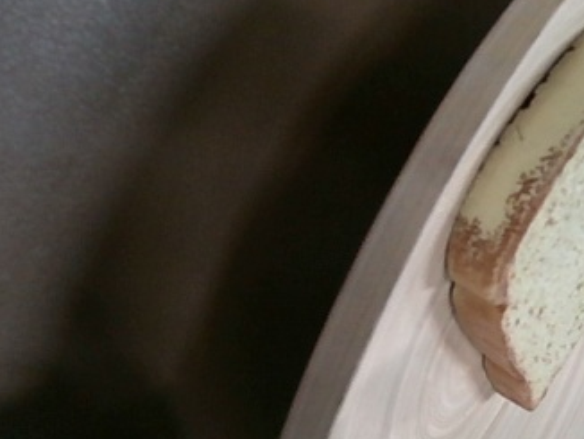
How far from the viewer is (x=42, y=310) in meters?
0.117

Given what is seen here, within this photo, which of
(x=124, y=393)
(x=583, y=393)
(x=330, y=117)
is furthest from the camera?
(x=583, y=393)

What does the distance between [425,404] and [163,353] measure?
90mm

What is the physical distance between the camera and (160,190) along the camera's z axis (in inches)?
5.02

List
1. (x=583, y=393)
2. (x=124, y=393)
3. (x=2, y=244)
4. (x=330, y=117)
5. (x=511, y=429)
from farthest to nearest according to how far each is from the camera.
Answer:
(x=583, y=393)
(x=511, y=429)
(x=330, y=117)
(x=124, y=393)
(x=2, y=244)

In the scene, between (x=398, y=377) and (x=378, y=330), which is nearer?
(x=378, y=330)

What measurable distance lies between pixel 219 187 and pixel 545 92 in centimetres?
7.8

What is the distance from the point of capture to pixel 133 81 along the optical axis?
116mm

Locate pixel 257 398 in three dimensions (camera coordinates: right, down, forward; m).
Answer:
(-0.008, 0.044, 0.171)

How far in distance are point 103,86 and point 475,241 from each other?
8.7 centimetres

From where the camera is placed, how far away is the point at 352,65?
0.513 ft

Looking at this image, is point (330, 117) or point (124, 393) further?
point (330, 117)

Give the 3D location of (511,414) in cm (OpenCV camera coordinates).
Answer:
(8.8, 7.8, 26.5)

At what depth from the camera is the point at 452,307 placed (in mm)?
185

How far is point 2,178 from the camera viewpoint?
106 millimetres

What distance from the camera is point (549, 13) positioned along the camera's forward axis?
5.03 inches

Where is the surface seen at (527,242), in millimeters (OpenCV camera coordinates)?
(54, 5, 155)

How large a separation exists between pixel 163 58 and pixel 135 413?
0.069m

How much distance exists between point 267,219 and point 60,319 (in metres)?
0.049

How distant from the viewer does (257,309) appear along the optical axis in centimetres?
15.9

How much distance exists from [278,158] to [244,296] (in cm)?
3.1

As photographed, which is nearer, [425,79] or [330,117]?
[330,117]

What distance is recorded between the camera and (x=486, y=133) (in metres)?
0.128
